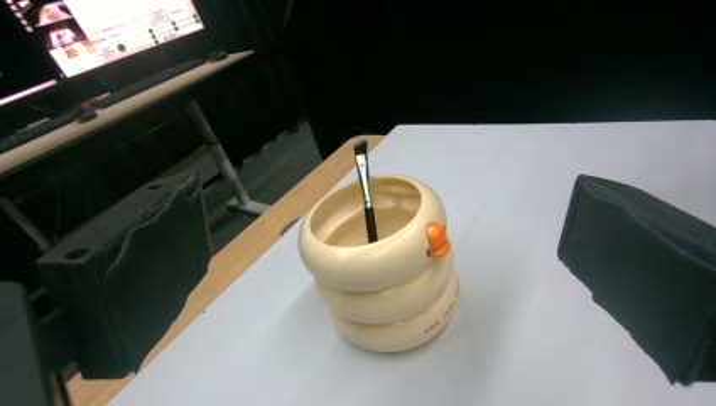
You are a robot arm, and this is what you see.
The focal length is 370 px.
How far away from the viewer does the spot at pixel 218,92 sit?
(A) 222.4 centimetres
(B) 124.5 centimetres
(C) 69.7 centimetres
A
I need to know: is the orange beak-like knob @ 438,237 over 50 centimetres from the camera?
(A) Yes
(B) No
B
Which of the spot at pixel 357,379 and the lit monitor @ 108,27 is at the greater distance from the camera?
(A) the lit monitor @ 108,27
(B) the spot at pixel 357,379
A
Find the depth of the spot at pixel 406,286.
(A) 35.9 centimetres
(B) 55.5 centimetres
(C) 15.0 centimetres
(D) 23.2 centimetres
D
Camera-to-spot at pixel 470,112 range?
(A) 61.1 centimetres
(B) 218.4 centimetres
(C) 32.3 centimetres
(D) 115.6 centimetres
D
